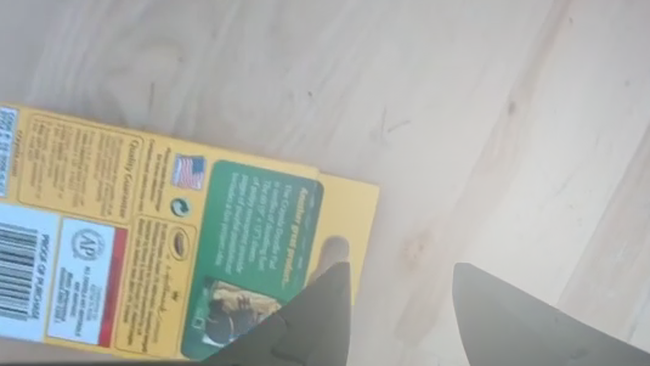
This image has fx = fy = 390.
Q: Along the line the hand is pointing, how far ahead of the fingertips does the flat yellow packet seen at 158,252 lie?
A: 10 millimeters
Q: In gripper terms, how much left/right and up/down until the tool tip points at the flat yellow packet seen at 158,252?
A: Left: 74 millimeters and up: 2 millimeters
